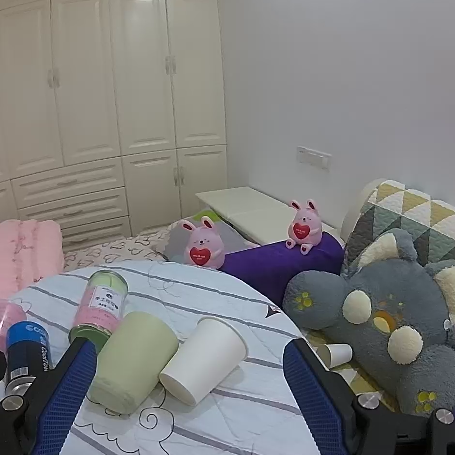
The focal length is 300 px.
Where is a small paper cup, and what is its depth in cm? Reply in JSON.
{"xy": [216, 347], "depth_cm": 31.3}
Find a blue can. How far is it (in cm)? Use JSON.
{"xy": [28, 352], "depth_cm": 31.0}
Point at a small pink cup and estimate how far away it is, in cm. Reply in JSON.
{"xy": [4, 312], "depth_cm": 38.3}
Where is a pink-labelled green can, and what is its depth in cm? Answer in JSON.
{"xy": [100, 310], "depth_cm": 37.6}
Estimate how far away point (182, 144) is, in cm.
201.5
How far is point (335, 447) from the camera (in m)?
0.065
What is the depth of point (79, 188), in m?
1.898
